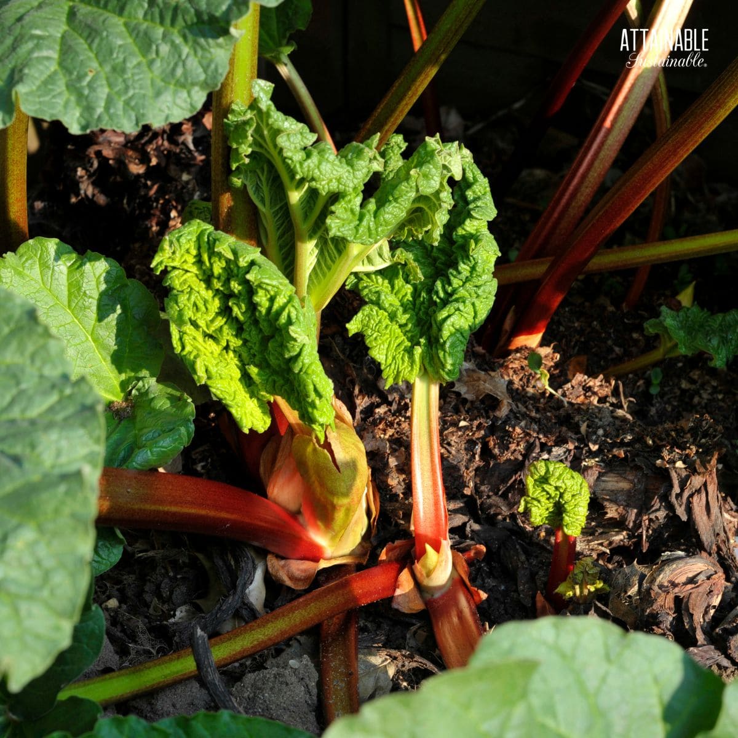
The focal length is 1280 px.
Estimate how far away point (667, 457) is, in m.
0.616
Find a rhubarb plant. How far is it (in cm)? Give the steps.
Location: (432, 358)
Endpoints: (446, 147), (446, 664)
Apparent span = 664 − 147 = 517 px
Physical span ≈ 22.5 cm
Depth = focal length × physical span ÷ apparent span = 1280 × 22.5 ÷ 517 = 55.7 cm
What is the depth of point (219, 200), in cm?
53.5
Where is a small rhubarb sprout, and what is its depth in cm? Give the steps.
Location: (558, 513)
Endpoints: (553, 461), (563, 607)
Apparent span = √((563 − 553)² + (607 − 461)²) = 146 px
Physical span ≈ 5.9 cm
Depth = focal length × physical span ÷ apparent span = 1280 × 5.9 ÷ 146 = 51.7 cm
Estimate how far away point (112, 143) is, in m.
0.718
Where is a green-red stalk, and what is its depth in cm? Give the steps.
Location: (245, 635)
Endpoints: (62, 697), (398, 573)
Apparent span = √((398 − 62)² + (697 − 573)²) = 358 px
Physical span ≈ 15.0 cm
Depth = focal length × physical span ÷ apparent span = 1280 × 15.0 ÷ 358 = 53.6 cm
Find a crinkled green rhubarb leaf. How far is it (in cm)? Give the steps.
Location: (332, 193)
Endpoints: (232, 166), (445, 220)
Apparent span = √((445 − 232)² + (220 − 166)²) = 220 px
Physical span ≈ 8.7 cm
Depth = focal length × physical span ÷ apparent span = 1280 × 8.7 ÷ 220 = 50.6 cm
